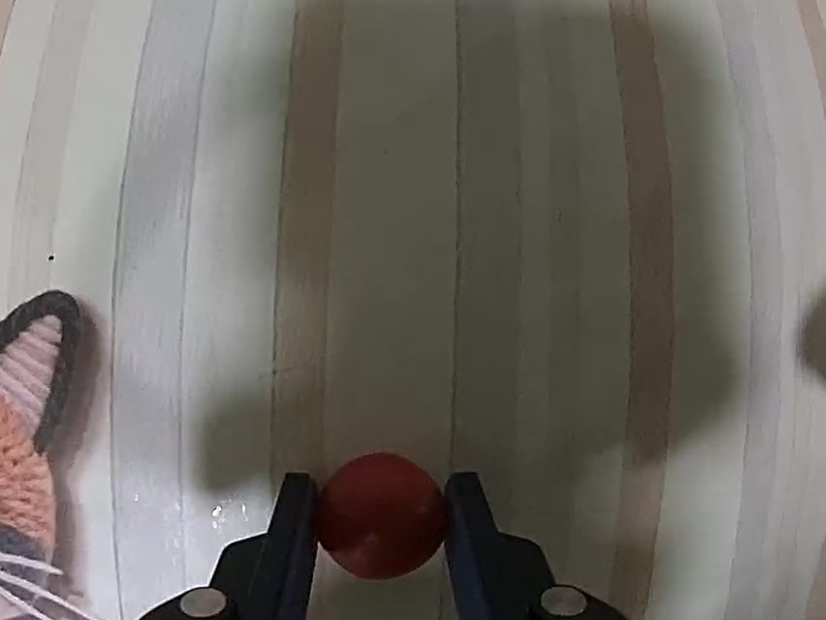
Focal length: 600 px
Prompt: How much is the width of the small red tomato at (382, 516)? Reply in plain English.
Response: I'd put it at 0.026 meters.

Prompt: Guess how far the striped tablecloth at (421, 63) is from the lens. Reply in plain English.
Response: I'd say 0.133 meters.

